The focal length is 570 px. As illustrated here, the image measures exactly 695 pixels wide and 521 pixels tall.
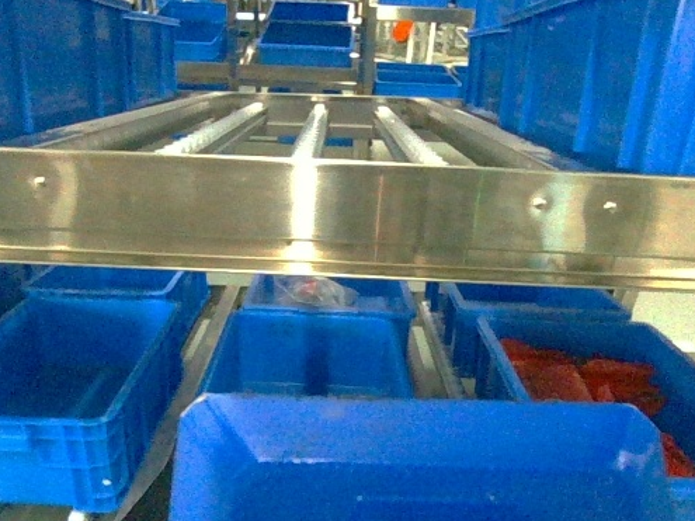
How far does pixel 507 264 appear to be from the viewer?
0.502 m

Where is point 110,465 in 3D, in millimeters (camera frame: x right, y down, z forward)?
(-337, 292, 775)

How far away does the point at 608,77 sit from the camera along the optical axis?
1.786 feet

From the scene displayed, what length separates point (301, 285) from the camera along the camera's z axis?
137.6 centimetres

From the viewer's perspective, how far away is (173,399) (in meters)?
1.061

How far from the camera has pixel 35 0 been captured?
0.598 m

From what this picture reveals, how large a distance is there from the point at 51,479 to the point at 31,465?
0.112ft

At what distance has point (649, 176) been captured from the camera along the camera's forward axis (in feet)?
1.553

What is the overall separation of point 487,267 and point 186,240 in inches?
10.33

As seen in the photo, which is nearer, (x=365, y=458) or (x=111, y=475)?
(x=365, y=458)

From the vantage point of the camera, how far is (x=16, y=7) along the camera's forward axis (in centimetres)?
55.0

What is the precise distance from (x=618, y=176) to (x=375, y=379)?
30.52 inches

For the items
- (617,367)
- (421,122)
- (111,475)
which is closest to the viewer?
(111,475)

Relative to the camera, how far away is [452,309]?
1271 mm

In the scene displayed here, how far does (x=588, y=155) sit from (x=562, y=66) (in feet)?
0.426

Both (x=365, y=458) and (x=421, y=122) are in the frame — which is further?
(x=421, y=122)

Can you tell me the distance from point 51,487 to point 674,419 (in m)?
1.057

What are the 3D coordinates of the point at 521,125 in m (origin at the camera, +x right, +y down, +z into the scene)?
(0.231, -0.179, 0.778)

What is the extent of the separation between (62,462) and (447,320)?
861 mm

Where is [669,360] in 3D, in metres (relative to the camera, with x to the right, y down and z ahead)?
(0.602, 0.188, 1.073)

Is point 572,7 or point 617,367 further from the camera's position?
point 617,367

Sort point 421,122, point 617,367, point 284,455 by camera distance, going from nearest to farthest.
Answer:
point 284,455 < point 617,367 < point 421,122

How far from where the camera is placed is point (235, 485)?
0.228 ft
